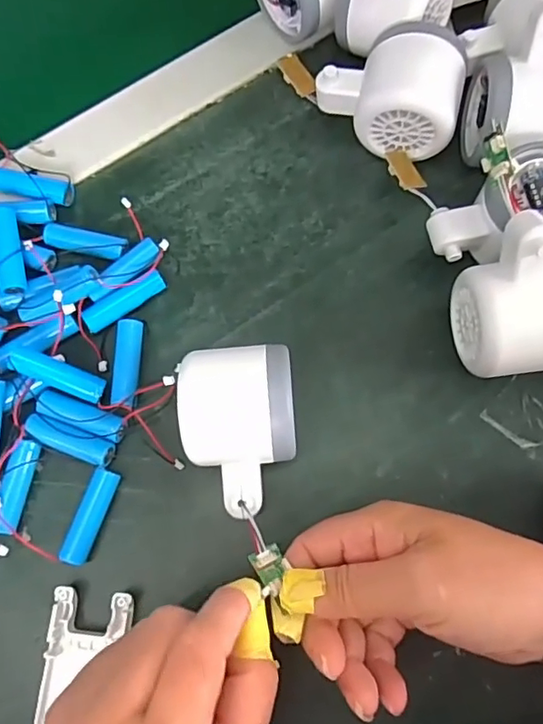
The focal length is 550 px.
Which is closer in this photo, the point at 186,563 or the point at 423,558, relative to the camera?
the point at 423,558

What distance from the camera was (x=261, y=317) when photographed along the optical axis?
0.325 m

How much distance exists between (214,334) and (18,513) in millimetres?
144

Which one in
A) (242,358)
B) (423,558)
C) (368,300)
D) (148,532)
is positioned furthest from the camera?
(368,300)

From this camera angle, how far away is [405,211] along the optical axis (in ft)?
1.120

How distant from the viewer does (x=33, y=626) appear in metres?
0.280

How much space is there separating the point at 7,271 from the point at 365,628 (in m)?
0.266

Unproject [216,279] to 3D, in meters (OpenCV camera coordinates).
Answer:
(-0.033, -0.050, 0.332)

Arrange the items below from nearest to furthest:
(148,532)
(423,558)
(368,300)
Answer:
(423,558) < (148,532) < (368,300)

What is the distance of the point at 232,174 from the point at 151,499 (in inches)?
8.09

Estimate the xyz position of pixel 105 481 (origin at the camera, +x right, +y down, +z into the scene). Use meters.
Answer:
(-0.088, 0.063, 0.290)

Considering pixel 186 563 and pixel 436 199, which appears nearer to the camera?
pixel 186 563

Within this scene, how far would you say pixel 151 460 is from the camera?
11.94 inches

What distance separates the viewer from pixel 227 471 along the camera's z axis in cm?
27.5

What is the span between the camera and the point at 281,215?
34.1 cm

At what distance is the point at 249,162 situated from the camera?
1.151 feet

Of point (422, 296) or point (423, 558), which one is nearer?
point (423, 558)

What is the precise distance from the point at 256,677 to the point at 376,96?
29.9 centimetres

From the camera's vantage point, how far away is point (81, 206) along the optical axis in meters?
0.347

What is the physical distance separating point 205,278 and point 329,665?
0.216 m

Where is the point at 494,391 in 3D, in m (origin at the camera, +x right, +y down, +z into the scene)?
(0.126, 0.017, 0.308)

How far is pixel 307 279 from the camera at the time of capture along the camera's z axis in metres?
0.330

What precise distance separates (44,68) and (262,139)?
319 mm
